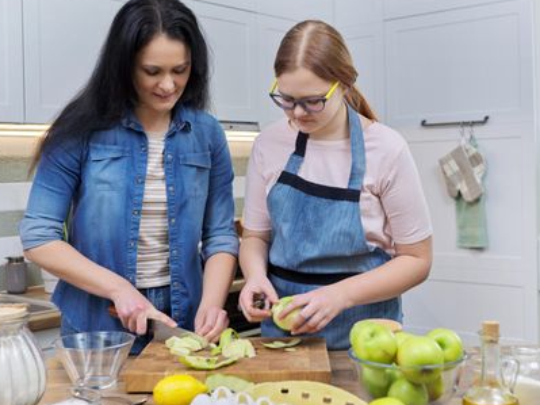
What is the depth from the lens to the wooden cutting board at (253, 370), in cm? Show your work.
Edges: (124, 368), (329, 358)
Actual size parallel to the image plane ≈ 34.4 cm
Size in pixels = √((329 - 124)² + (368 - 358)²) = 205 px
Focal length ≈ 770 px
Depth = focal length · actual size / size in pixels = 770 · 34.4 / 205 = 129.2 cm
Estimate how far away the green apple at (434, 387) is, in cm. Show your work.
Edges: (433, 379), (438, 399)
Actual size parallel to the image plane ≈ 2.9 cm
Size in pixels = √((438 - 433)² + (399 - 379)²) = 21 px
Depth = focal length · actual size / size in pixels = 770 · 2.9 / 21 = 106.3 cm
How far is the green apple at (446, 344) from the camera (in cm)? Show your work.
Edges: (436, 328), (457, 360)
Actual size parallel to the image plane ≈ 5.6 cm
Size in pixels = √((457 - 436)² + (360 - 328)²) = 38 px
Depth = focal length · actual size / size in pixels = 770 · 5.6 / 38 = 113.5 cm
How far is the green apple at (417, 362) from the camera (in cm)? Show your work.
Edges: (396, 360), (444, 360)
Actual size parallel to the image plane ≈ 6.8 cm
Size in pixels = 444 - 396 = 48 px
Depth = focal length · actual size / size in pixels = 770 · 6.8 / 48 = 109.1 cm
